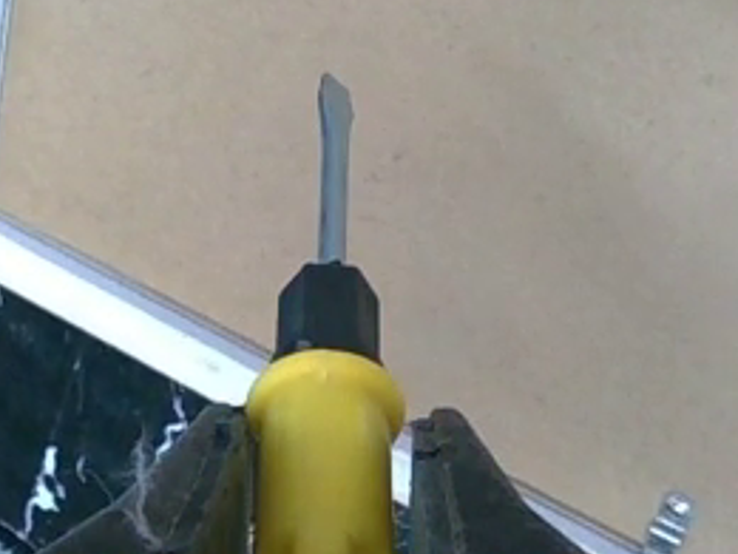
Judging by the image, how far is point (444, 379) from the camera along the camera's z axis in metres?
0.308

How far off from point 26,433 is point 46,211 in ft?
0.292

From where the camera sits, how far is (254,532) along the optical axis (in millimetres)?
131

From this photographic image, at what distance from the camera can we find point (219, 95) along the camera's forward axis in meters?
0.309

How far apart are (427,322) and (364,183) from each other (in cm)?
3.8

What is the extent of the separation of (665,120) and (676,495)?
3.55 inches

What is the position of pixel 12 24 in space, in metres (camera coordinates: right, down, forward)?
(-0.095, -0.068, 0.331)

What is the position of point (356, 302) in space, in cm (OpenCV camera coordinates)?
(-0.1, 0.3, 15.7)

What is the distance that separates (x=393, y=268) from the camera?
0.304m

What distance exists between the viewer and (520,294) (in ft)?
0.951

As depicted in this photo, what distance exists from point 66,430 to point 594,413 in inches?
7.14

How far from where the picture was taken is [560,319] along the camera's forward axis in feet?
0.944

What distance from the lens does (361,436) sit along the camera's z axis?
0.444 ft

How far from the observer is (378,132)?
0.293 metres

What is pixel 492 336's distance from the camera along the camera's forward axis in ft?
0.976

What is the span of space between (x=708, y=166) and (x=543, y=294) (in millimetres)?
50

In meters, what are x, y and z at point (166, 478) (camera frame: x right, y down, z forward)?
(-0.019, 0.019, 0.117)
